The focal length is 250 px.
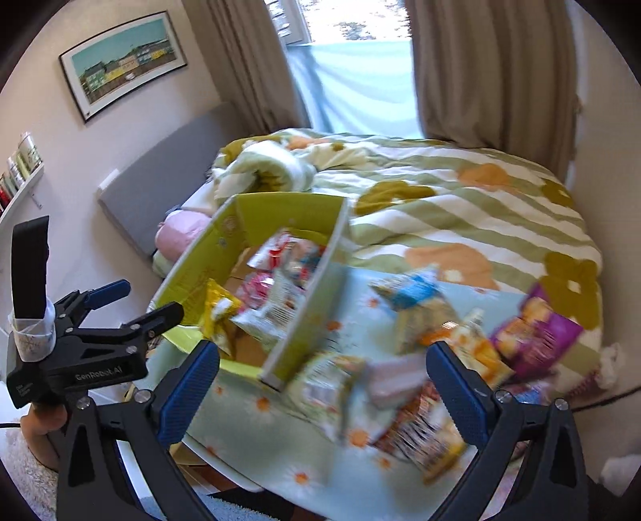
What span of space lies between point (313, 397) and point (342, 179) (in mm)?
885

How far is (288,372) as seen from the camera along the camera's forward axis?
0.28 metres

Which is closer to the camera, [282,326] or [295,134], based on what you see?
[282,326]

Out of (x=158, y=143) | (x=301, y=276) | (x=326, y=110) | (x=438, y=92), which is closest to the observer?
(x=301, y=276)

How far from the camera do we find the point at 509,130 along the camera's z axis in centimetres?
81.5

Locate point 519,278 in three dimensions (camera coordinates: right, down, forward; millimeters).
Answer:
(543, 16, 512)

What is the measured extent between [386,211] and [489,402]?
0.70m

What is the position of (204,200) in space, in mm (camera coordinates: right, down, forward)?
(-573, -358, 1079)

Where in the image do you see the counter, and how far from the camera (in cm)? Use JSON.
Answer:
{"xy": [281, 453], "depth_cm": 27.2}

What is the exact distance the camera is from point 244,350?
14.97 inches

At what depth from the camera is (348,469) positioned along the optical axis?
0.24m

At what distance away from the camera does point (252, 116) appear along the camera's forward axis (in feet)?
4.42

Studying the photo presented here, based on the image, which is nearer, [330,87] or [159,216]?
[159,216]

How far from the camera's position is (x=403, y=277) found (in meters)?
0.34

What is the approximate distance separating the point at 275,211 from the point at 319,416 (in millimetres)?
369

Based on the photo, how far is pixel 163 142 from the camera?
99.2 cm

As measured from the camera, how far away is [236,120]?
1370 millimetres

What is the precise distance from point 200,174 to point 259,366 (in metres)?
1.28
